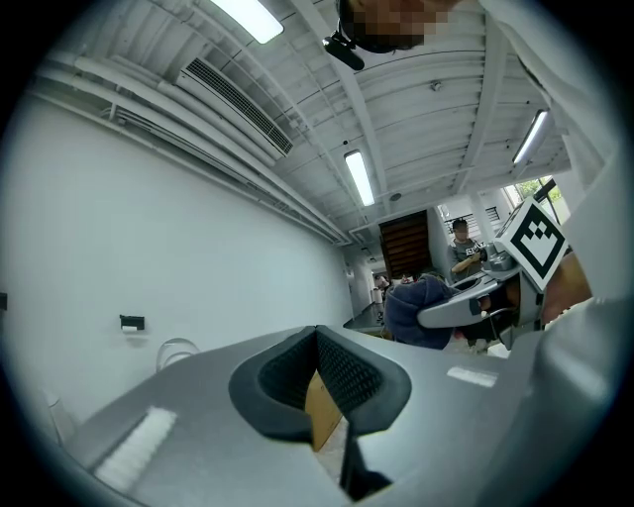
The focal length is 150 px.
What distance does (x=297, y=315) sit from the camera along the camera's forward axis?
7.052 ft

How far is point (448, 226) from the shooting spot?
271.2 cm

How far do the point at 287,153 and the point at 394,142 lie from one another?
56.24 inches

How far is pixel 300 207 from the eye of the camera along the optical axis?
2.309 metres

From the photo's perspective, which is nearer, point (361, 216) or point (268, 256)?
point (268, 256)

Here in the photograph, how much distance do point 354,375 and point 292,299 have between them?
222.2cm

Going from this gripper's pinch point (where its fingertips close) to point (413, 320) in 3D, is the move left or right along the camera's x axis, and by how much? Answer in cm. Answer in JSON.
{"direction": "right", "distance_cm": 12.5}

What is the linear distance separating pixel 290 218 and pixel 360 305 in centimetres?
374.8

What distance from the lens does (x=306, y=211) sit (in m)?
2.442

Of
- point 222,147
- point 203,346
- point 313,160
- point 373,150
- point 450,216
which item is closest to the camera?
point 203,346

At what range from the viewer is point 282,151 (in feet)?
4.478

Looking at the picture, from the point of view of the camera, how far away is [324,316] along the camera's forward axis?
9.348 ft

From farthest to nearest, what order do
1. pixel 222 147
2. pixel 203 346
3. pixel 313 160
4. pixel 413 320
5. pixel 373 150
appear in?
pixel 313 160 → pixel 373 150 → pixel 222 147 → pixel 203 346 → pixel 413 320

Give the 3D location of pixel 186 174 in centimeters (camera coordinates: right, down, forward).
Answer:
(-129.9, -77.8, 109.4)

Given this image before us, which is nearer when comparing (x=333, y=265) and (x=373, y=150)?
(x=373, y=150)

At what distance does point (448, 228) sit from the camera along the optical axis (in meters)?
2.710

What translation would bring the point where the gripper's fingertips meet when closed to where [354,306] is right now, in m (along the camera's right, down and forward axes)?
(1.148, 1.655, 4.426)

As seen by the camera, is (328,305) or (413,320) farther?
(328,305)

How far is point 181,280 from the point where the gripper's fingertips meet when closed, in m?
1.396

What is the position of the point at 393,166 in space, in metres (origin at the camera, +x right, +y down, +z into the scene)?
(1.220, -1.390, 2.056)

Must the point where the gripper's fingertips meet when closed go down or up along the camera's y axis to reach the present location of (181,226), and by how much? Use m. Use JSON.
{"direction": "up", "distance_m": 0.287}

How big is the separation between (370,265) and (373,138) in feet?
14.102

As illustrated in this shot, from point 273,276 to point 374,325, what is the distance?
9.108 feet

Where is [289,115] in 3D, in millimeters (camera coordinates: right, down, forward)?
(-287, -1411, 1191)

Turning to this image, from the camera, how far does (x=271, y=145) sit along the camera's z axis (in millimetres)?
1302

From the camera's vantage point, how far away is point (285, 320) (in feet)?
6.251

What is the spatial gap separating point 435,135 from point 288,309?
10.583ft
